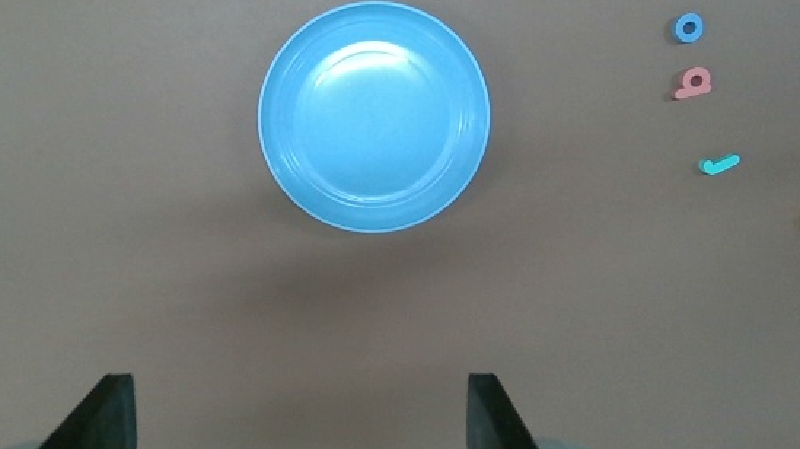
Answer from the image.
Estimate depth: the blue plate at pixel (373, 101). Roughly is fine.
Approx. 50 centimetres.

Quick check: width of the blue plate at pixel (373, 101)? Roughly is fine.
Approx. 20 centimetres.

